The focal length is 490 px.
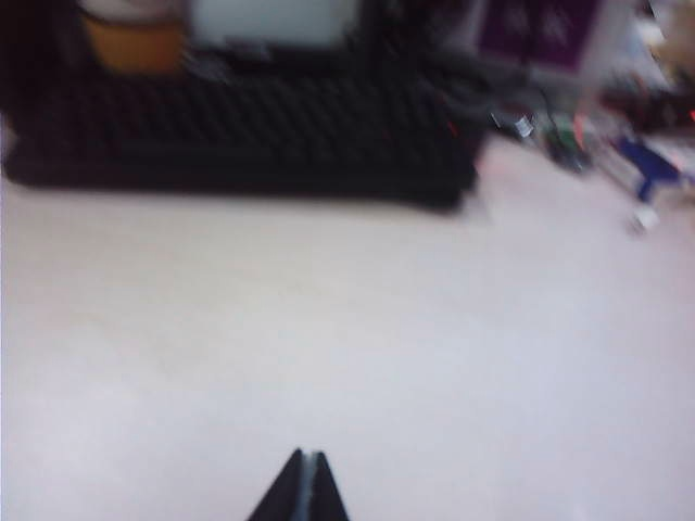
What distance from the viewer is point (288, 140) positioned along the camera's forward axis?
1.263 ft

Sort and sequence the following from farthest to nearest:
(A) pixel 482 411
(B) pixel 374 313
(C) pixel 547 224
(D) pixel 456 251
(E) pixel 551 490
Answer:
(C) pixel 547 224 → (D) pixel 456 251 → (B) pixel 374 313 → (A) pixel 482 411 → (E) pixel 551 490

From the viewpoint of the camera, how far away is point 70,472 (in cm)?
21.1

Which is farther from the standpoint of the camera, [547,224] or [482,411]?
[547,224]

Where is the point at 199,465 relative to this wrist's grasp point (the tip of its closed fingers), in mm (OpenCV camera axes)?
(-61, 53, 126)

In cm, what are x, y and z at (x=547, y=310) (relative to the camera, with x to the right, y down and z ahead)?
(12.9, 3.3, 33.4)

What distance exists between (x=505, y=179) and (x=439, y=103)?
97 millimetres

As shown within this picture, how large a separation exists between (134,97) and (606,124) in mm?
485

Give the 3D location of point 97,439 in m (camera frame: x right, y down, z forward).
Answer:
(-0.117, 0.080, 0.224)

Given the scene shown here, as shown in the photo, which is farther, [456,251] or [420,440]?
[456,251]

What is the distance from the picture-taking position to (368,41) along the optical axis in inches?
19.56

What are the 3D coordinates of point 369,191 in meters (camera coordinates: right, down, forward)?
(0.011, -0.057, 0.399)

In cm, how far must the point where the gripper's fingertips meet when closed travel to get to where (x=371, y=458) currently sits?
15.0

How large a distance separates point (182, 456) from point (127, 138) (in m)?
0.244

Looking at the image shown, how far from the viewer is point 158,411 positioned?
0.239 metres

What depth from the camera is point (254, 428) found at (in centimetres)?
23.8

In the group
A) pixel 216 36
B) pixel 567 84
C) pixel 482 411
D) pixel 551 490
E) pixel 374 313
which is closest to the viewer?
pixel 551 490

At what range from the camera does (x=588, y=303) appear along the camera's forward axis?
34.6cm

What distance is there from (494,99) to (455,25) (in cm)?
9.1

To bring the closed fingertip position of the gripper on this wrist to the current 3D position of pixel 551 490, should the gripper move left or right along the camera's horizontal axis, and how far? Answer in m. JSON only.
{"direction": "right", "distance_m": 0.100}

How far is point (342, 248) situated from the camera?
35.9 centimetres

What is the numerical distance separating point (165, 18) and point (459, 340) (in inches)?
14.87

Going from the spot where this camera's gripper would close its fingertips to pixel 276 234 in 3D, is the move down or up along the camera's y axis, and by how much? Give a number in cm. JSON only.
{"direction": "up", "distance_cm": 5.8}

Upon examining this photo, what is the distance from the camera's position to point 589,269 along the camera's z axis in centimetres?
37.7

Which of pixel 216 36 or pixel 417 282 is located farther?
pixel 216 36

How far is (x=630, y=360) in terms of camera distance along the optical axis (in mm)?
307

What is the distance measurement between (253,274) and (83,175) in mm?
153
